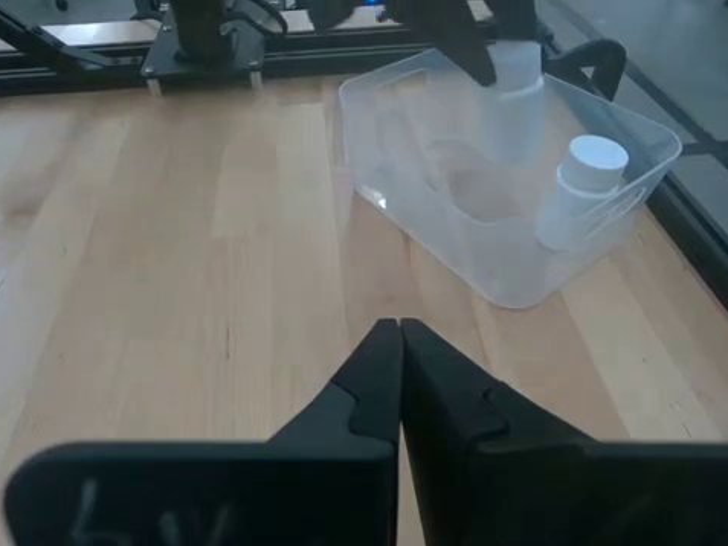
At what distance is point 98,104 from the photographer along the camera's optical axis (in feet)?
1.686

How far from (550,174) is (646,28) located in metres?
3.086

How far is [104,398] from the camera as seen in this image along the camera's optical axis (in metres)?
0.277

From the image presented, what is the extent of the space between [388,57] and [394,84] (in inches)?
7.07

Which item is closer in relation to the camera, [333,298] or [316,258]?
[333,298]

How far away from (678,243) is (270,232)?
11.66 inches

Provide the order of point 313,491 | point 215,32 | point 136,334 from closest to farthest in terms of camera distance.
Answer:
1. point 313,491
2. point 136,334
3. point 215,32

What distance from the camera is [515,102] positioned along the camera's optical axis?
0.328 meters

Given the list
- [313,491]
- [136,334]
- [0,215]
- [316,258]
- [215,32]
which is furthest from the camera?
[215,32]

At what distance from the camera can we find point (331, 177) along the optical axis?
42.2 cm

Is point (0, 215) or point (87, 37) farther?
point (87, 37)

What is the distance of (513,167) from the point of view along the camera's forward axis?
377 mm

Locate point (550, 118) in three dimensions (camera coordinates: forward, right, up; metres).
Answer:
(0.367, 0.135, 0.113)

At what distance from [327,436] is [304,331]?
0.252 metres

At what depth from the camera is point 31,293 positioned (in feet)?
1.087

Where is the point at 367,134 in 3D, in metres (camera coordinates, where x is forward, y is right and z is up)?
(0.366, 0.002, 0.101)

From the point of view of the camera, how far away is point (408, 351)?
3.63 inches

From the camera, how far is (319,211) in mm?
391

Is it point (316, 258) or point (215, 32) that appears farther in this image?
point (215, 32)

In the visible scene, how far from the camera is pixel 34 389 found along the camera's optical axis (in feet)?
0.922

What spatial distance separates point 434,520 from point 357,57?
54.4 cm

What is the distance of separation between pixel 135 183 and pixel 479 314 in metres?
0.304

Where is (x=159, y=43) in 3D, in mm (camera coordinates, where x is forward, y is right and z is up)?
(547, -228, 255)
